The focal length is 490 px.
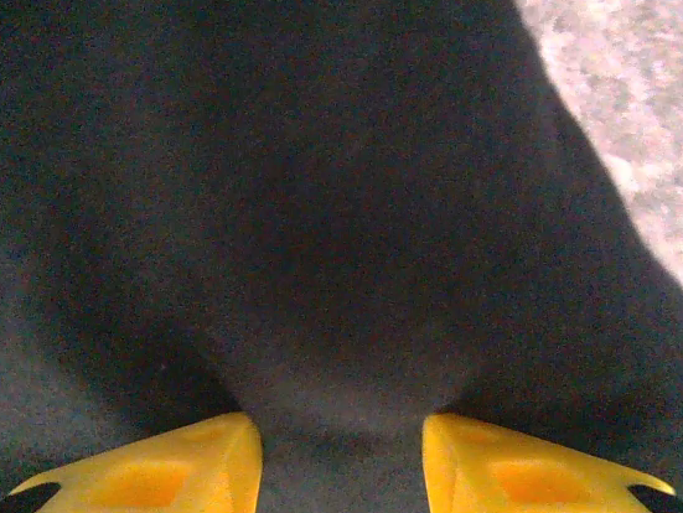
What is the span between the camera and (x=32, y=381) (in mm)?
87

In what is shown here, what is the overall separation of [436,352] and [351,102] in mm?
44

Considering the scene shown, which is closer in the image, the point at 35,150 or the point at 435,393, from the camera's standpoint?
the point at 35,150

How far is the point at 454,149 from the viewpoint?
0.214ft

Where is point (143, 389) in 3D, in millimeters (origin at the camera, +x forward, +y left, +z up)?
(88, 36, -24)

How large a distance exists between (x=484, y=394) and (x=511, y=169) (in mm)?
42

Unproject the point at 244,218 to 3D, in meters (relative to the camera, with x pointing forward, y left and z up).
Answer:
(0.070, 0.014, 0.005)

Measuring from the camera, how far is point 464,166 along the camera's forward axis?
67 millimetres

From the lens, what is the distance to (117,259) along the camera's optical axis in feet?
0.242

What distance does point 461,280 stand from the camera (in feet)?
0.249

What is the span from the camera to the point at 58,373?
8.6cm

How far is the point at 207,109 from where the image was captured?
6.2cm

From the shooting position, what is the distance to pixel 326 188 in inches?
2.68

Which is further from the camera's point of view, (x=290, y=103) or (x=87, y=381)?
(x=87, y=381)

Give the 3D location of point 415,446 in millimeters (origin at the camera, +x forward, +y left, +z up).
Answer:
(95, -15, -37)

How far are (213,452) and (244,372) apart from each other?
16 millimetres

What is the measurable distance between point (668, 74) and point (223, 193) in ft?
0.195

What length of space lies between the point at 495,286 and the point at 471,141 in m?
0.024

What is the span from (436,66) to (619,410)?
2.83 inches

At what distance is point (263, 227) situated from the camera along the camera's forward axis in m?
0.071
